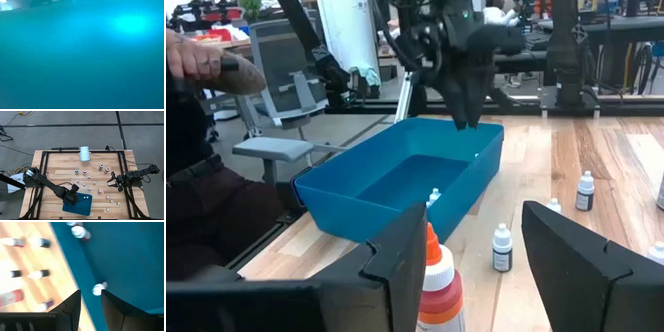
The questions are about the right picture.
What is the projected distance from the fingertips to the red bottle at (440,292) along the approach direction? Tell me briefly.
Something like 5.7cm.
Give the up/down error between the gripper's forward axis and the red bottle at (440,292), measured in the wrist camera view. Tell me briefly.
Around 9.0cm down, I think.
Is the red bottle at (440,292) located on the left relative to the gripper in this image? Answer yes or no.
yes
